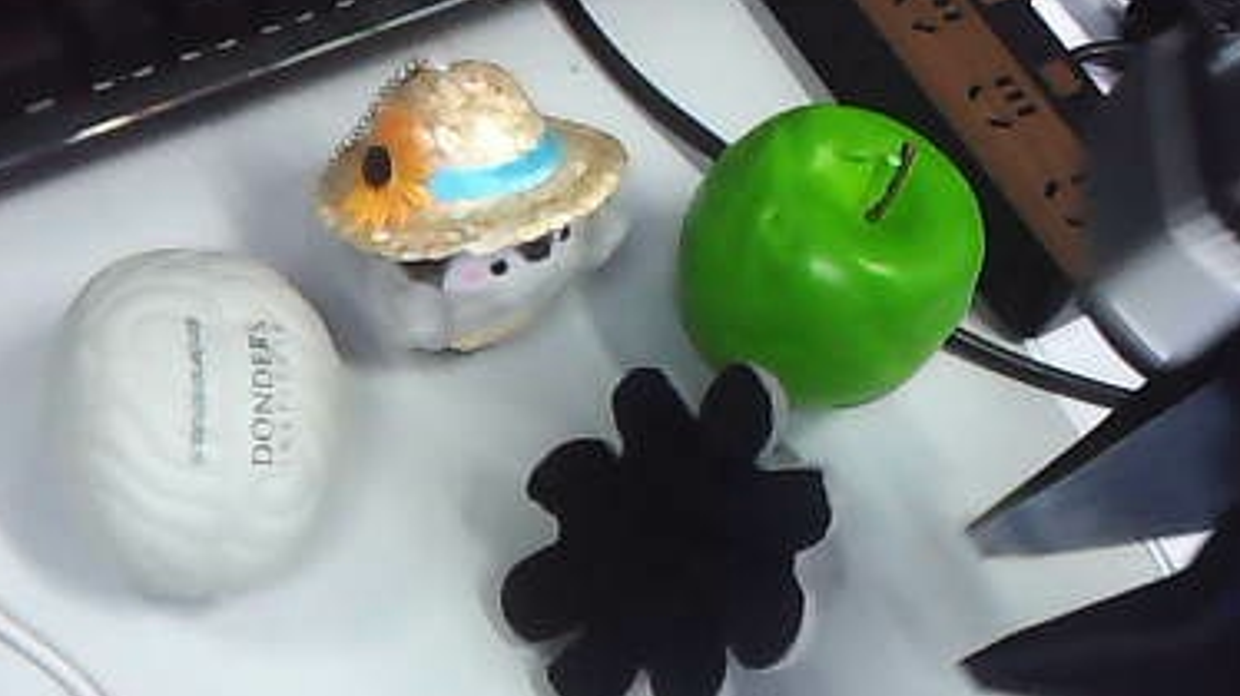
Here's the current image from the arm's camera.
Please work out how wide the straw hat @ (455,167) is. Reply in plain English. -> To fit around the straw hat @ (455,167), the fingers should spread 4.9 cm.
